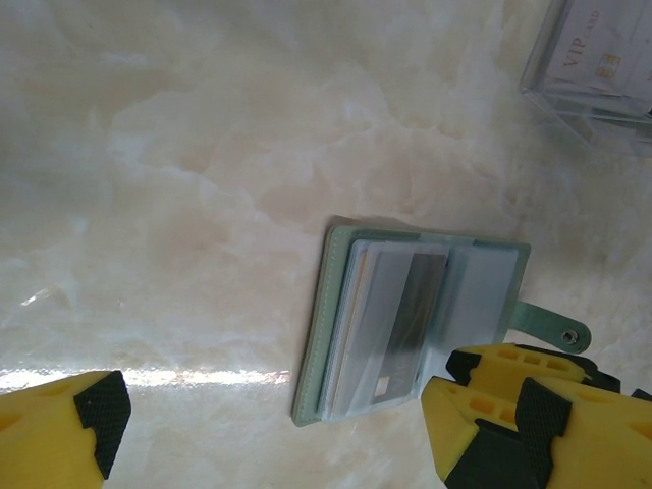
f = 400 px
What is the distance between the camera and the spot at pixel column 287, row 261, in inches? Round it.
7 inches

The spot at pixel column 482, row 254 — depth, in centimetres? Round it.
24 centimetres

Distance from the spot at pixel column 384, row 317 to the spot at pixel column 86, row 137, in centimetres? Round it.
15 centimetres

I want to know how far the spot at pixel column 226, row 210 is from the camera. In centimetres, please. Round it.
16 centimetres

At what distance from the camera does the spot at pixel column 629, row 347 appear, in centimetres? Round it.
42 centimetres

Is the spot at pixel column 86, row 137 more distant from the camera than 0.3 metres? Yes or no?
no

